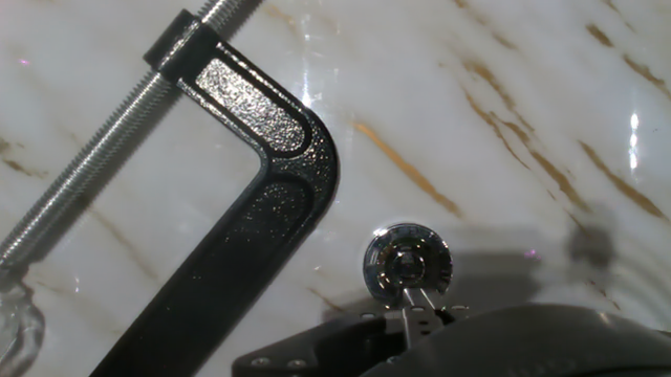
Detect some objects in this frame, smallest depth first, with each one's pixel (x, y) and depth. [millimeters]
1. black metal c-clamp: [203, 300]; 282 mm
2. clear plastic object: [22, 327]; 288 mm

